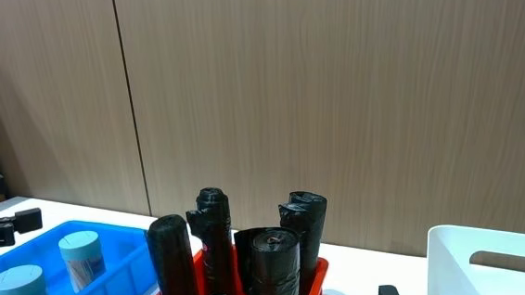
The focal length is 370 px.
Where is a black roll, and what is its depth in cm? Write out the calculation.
Location: (168, 239)
Endpoints: (158, 280), (194, 274)
Apparent size = √((194 - 158)² + (280 - 274)²) = 36 px
Physical size ≈ 3.6 cm
Distance = focal length × physical size / apparent size = 370 × 3.6 / 36 = 37.0 cm
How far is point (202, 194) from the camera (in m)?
0.46
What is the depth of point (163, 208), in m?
0.75
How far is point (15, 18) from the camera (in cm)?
69.1
